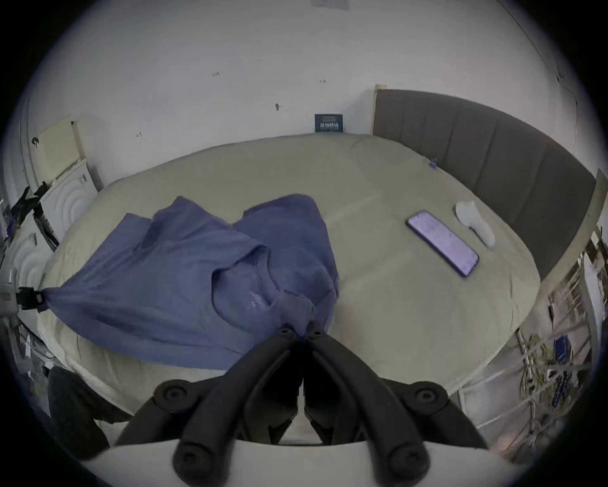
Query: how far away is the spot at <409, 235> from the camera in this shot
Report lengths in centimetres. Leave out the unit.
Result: 28.3
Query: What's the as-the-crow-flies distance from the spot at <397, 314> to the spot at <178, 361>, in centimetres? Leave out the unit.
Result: 26.5
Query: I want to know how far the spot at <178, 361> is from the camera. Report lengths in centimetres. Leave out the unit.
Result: 14.3
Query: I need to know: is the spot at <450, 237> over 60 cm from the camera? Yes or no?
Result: No.
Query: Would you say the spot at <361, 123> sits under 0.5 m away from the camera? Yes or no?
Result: No.
